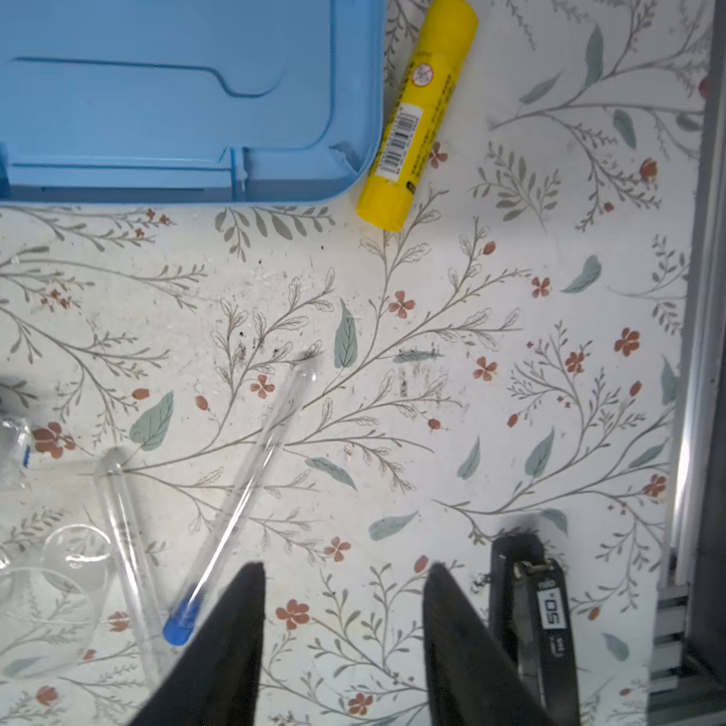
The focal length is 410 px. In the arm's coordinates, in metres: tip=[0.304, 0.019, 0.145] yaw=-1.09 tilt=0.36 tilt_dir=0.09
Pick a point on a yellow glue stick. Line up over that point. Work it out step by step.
Yellow glue stick: at (449, 26)
Where the gripper would land: (306, 417)
Offset right in the image ~ 0.065 m
Offset up in the image ~ 0.176 m
Image right, in the arm's axes = (cos(yaw), sin(yaw)) = (cos(-1.09), sin(-1.09)) = (0.462, -0.887)
Image up, in the arm's axes = (-sin(yaw), cos(yaw)) = (0.887, 0.462)
Move = offset right * image right + offset up * image up = 0.065 * (0.462, -0.887) + 0.176 * (0.887, 0.462) = (0.186, 0.024) m
Goal = tip + move = (0.304, 0.019) + (0.186, 0.024) = (0.490, 0.043) m
Length of the move = sqrt(0.186**2 + 0.024**2) = 0.188 m
Lined up to begin with (within 0.02 m)? 0.188 >= 0.02, so no
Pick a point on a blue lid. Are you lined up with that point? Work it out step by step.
Blue lid: at (49, 101)
Where the gripper would land: (306, 417)
Offset right in the image ~ -0.113 m
Offset up in the image ~ 0.144 m
Image right, in the arm's axes = (cos(yaw), sin(yaw)) = (cos(-1.09), sin(-1.09)) = (0.462, -0.887)
Image up, in the arm's axes = (-sin(yaw), cos(yaw)) = (0.887, 0.462)
Move = offset right * image right + offset up * image up = -0.113 * (0.462, -0.887) + 0.144 * (0.887, 0.462) = (0.076, 0.167) m
Goal = tip + move = (0.304, 0.019) + (0.076, 0.167) = (0.380, 0.186) m
Length of the move = sqrt(0.076**2 + 0.167**2) = 0.183 m
Lined up (within 0.02 m)? 0.183 >= 0.02, so no
